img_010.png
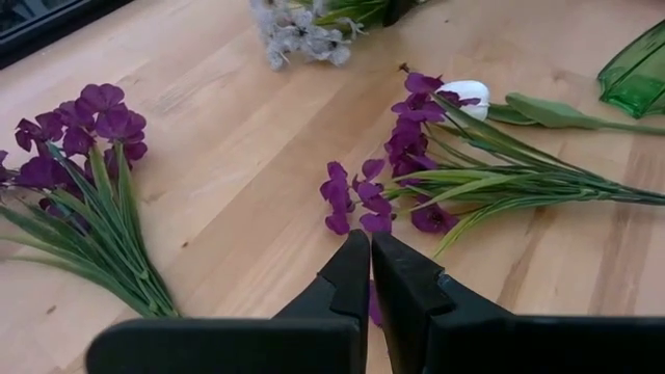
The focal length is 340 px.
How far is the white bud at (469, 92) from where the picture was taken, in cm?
The white bud at (469, 92) is at a depth of 26 cm.
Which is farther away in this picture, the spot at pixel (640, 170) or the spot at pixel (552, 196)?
Of the spot at pixel (640, 170) and the spot at pixel (552, 196), the one with the larger depth is the spot at pixel (640, 170).
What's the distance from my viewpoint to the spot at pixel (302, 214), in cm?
The z-distance from the camera to the spot at pixel (302, 214) is 24 cm.
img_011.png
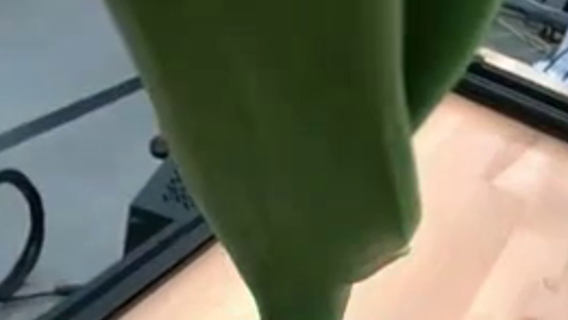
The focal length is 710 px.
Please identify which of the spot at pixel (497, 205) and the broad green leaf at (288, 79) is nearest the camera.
Comparing the spot at pixel (497, 205) and the broad green leaf at (288, 79), the smaller distance from the camera belongs to the broad green leaf at (288, 79).
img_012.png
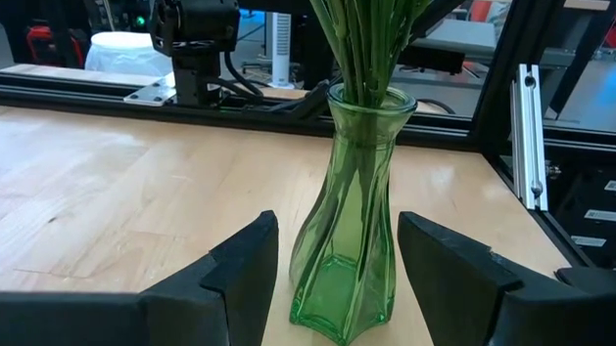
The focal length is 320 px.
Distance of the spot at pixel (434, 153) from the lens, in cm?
The image puts the spot at pixel (434, 153) at a depth of 37 cm.
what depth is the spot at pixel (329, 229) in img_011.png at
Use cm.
The z-distance from the camera to the spot at pixel (329, 229) in img_011.png is 8 cm.
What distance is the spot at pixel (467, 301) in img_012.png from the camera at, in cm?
The range from the camera to the spot at pixel (467, 301) in img_012.png is 7 cm.
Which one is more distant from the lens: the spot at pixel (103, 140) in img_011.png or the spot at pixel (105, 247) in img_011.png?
From the camera's viewpoint, the farther of the spot at pixel (103, 140) in img_011.png and the spot at pixel (105, 247) in img_011.png is the spot at pixel (103, 140) in img_011.png.
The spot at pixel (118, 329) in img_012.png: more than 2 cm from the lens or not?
yep
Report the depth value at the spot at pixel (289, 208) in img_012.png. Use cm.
The range from the camera to the spot at pixel (289, 208) in img_012.png is 27 cm.
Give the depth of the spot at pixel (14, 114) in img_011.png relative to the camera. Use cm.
The distance from the camera to the spot at pixel (14, 114) in img_011.png comes out to 217 cm.
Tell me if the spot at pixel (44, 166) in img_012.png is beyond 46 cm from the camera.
nope
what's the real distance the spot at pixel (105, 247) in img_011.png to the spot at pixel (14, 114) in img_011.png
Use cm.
A string stretched from the spot at pixel (105, 247) in img_011.png to the spot at pixel (14, 114) in img_011.png would measure 68 cm.
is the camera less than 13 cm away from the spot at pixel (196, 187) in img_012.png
nope
